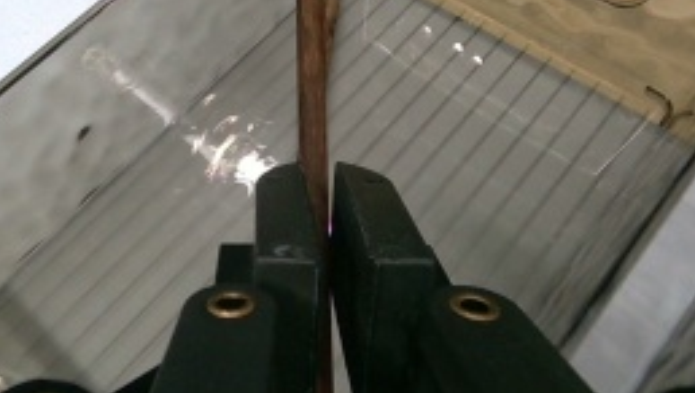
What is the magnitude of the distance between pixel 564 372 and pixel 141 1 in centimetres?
16.5

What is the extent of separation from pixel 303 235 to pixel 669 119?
203 millimetres

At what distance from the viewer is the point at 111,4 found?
0.167 meters

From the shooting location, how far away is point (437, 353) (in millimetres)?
67

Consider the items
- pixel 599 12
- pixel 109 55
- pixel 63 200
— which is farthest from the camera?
pixel 599 12

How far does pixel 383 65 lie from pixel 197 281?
0.378 ft

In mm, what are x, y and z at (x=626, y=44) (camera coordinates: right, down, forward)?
(102, -57, 231)

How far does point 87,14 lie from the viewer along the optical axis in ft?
0.537

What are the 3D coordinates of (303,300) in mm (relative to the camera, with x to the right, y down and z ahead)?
(-6, 13, 75)

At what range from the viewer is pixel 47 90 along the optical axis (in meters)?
0.167

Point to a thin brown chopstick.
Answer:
[308,17]

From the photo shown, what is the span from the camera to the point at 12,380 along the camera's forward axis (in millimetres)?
191

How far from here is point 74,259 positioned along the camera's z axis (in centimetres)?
20.8

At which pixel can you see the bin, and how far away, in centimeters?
(25,154), 17.6 centimeters

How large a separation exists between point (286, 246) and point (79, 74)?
13.1cm

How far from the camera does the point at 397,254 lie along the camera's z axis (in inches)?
2.98

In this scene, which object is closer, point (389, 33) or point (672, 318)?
point (672, 318)

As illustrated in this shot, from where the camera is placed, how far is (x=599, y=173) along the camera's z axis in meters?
0.228
